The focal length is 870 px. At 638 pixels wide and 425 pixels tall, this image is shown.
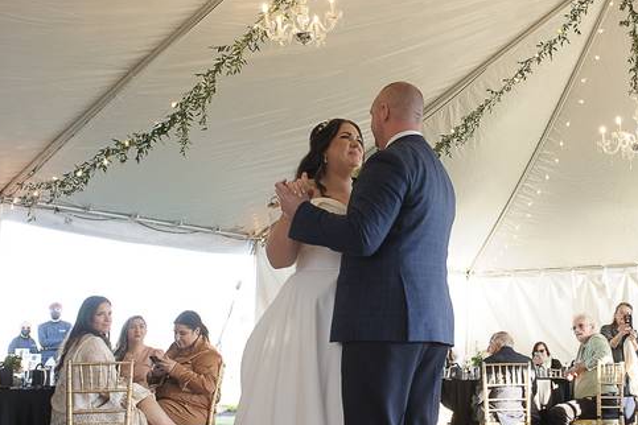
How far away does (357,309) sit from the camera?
242 centimetres

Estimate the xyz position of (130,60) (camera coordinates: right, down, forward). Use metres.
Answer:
(-1.44, -1.17, 6.95)

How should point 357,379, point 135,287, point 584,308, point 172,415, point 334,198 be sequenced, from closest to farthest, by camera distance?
point 357,379
point 334,198
point 172,415
point 135,287
point 584,308

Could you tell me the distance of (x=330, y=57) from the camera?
7414mm

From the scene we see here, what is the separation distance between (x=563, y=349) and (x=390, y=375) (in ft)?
37.0

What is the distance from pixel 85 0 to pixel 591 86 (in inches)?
214

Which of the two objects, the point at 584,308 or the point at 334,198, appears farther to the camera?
the point at 584,308

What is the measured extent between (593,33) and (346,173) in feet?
20.3

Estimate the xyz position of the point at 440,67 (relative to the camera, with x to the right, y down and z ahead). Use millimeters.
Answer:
(1167, -1385, 8275)

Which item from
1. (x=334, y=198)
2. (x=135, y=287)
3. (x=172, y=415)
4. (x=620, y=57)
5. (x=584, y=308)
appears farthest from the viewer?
(x=584, y=308)

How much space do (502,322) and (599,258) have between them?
1.93 metres

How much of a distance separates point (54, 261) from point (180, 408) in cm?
386

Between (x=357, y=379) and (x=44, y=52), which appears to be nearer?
(x=357, y=379)

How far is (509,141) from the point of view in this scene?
10029 millimetres

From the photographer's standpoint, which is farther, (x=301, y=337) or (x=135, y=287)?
(x=135, y=287)

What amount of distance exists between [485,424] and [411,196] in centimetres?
526

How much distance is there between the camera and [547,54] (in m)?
8.08

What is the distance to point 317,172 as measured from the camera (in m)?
2.87

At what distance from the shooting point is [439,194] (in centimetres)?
258

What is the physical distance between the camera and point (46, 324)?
9.74 metres

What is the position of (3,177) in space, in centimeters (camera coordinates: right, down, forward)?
(-299, -33, 875)

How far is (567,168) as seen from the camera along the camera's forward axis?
10635 millimetres

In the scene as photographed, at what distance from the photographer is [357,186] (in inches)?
97.2
